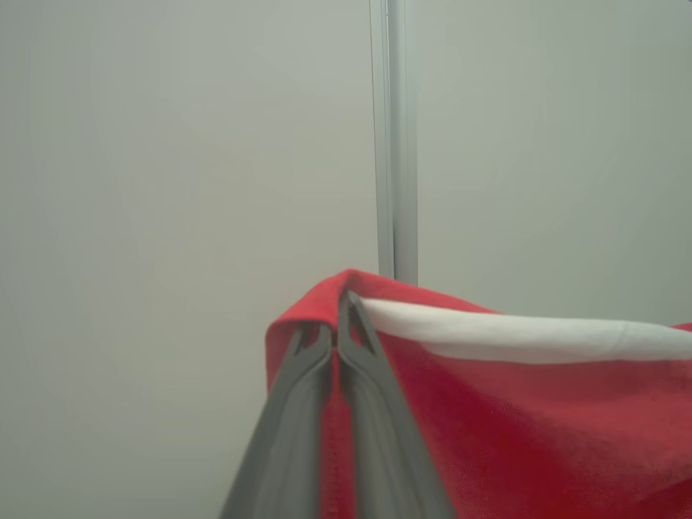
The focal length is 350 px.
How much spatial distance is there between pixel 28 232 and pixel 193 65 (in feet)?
0.854

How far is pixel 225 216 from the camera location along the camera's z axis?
0.453 metres

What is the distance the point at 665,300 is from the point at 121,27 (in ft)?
4.070

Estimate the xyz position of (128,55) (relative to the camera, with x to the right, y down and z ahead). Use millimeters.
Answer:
(-241, -227, 390)

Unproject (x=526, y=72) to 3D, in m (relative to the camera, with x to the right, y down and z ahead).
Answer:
(0.322, -0.334, 0.641)

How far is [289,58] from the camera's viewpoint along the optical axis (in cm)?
46.2

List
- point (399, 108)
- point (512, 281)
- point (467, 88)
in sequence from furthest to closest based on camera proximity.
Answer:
point (512, 281) > point (467, 88) > point (399, 108)

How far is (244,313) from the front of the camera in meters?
0.471

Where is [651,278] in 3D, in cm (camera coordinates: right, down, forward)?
(74.9, 4.6, 85.6)

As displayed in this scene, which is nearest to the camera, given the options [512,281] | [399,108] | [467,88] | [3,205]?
[3,205]

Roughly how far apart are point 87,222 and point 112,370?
6.87 inches

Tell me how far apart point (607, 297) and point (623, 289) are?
48mm

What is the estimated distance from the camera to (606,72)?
0.715 m

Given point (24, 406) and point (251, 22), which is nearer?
point (24, 406)

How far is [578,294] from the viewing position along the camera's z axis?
2.550 feet

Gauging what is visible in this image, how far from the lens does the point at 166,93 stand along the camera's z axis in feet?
1.347

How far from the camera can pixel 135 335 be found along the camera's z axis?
1.355 ft

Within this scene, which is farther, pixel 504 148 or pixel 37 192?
pixel 504 148

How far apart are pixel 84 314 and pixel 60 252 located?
7.3 centimetres

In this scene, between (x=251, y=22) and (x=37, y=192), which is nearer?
(x=37, y=192)

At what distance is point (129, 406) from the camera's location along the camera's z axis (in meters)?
0.413

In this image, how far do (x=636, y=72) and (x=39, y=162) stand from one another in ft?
3.442

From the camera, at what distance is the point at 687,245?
36.43 inches
